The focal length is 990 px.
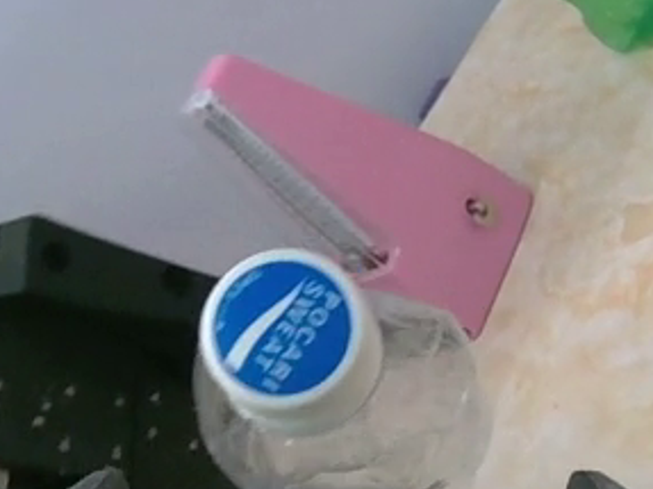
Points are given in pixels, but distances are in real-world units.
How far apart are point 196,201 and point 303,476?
0.62 metres

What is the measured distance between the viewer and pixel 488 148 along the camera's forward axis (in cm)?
68.3

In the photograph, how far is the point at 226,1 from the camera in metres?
0.81

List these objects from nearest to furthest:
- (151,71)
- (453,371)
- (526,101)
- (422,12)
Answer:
(453,371), (526,101), (151,71), (422,12)

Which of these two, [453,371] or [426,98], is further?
[426,98]

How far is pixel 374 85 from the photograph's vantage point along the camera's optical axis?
0.86 metres

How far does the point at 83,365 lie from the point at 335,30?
24.36 inches

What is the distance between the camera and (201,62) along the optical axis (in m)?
0.80

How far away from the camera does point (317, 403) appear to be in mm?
165

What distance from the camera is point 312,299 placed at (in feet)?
0.55

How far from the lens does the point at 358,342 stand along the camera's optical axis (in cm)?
16.5

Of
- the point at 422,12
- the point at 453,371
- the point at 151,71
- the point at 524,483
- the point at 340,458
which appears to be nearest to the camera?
the point at 340,458

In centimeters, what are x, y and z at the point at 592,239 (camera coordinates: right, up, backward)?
(14.3, 0.2, -52.3)

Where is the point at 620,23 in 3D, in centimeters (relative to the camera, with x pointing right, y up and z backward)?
(17.2, 12.8, -58.3)

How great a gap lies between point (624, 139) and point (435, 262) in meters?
0.13

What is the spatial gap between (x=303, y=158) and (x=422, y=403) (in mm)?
330

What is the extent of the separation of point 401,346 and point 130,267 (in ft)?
0.26

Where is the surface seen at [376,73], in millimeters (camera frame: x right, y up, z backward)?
(44, 143, -856)

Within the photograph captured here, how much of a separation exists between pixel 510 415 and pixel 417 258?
0.350ft

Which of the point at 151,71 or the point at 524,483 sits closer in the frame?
the point at 524,483

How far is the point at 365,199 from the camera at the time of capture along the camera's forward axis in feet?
1.79

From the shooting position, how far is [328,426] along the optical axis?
0.589 feet

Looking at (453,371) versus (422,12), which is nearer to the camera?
(453,371)
